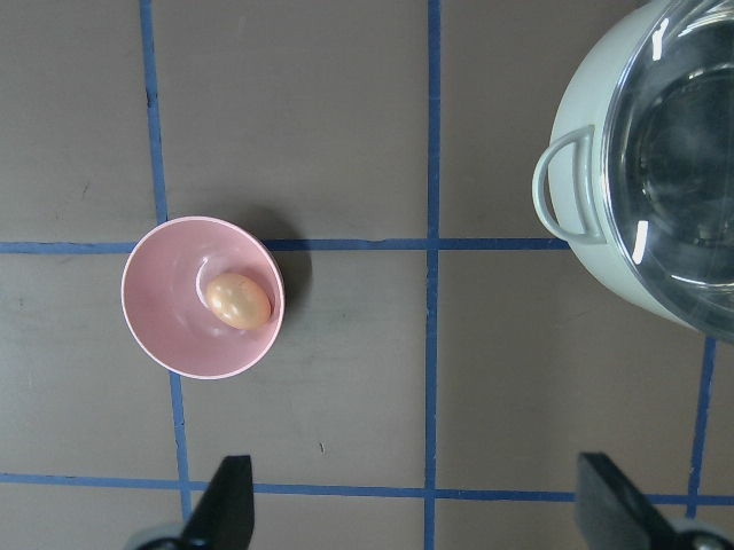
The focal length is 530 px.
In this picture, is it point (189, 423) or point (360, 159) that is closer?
point (360, 159)

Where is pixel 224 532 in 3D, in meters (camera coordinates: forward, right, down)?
(0.119, -0.033, 0.058)

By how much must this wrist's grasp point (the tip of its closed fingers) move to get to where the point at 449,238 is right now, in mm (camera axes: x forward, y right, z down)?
(297, 55, -89)

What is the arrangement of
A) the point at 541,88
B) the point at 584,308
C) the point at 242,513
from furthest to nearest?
1. the point at 584,308
2. the point at 541,88
3. the point at 242,513

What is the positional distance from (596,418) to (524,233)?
18.2 cm

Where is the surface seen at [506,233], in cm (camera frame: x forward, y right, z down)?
(45.3, 11.5, -3.5)

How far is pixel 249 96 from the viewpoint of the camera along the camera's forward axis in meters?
0.449

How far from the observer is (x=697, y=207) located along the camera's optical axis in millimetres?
401

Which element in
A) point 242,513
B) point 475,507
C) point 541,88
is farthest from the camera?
point 475,507

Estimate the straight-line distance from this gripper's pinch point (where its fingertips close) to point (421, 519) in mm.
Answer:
392

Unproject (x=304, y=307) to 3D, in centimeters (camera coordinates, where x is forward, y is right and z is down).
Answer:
(47.9, -6.1, 3.0)

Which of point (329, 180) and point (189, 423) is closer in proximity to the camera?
point (329, 180)

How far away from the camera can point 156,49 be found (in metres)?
0.448

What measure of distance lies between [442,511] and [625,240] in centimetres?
32.3

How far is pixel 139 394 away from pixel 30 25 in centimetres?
34.1

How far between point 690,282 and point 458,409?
21.8 centimetres

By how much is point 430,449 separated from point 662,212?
0.932ft

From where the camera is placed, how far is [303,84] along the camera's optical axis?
44.3 centimetres

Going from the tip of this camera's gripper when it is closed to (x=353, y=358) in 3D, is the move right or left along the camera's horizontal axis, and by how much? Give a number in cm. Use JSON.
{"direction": "left", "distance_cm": 2.9}

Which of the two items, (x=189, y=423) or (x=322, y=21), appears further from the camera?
(x=189, y=423)

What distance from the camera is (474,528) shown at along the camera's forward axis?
0.506m

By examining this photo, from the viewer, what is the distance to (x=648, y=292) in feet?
1.052

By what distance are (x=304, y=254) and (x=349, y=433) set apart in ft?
0.571

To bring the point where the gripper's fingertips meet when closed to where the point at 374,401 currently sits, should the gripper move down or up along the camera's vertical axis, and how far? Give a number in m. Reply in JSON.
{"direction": "down", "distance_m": 0.060}

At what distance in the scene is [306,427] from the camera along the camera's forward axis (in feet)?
1.643

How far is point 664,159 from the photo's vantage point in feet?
1.302

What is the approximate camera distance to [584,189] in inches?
12.67
